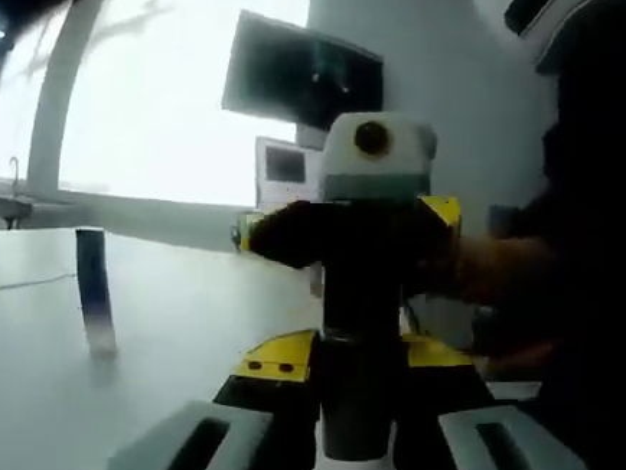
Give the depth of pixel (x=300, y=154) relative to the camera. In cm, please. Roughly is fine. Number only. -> 106
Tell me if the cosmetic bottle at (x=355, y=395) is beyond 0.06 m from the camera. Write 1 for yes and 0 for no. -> 1
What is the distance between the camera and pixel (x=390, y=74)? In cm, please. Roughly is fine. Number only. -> 112
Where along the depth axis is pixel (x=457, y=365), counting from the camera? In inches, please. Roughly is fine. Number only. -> 3
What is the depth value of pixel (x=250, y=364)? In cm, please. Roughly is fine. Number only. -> 9
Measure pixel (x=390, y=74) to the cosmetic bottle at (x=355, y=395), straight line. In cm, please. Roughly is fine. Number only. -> 129
